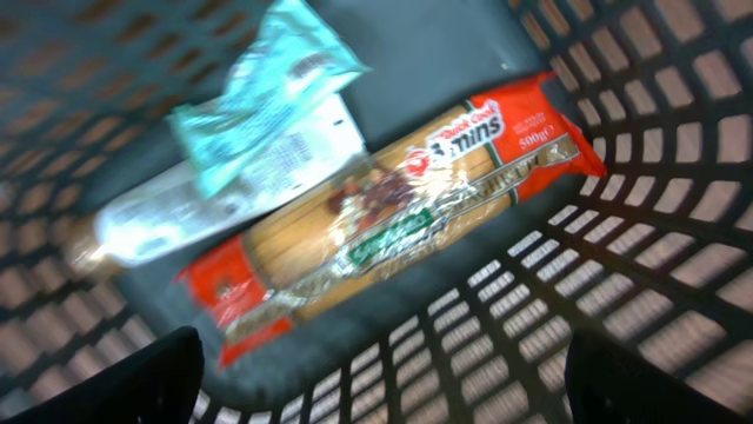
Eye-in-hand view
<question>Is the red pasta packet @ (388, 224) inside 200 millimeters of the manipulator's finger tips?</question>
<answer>yes</answer>
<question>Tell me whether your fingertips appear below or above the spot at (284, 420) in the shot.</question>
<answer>The fingertips appear above the spot at (284, 420) in the shot.</answer>
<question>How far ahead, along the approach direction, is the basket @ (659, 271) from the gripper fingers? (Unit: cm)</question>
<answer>Estimated 7.4 centimeters.</answer>
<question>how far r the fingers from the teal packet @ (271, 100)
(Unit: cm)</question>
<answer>Distance is 19.3 centimeters.</answer>
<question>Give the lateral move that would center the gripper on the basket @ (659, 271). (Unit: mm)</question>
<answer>Close to 130 millimeters right.</answer>
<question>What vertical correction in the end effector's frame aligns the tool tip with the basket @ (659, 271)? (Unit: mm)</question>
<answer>It's 28 millimeters down.</answer>
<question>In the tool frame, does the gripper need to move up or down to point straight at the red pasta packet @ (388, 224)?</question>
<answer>Move down.</answer>
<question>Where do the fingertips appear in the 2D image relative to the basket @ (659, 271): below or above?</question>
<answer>The fingertips appear below the basket @ (659, 271) in the 2D image.</answer>
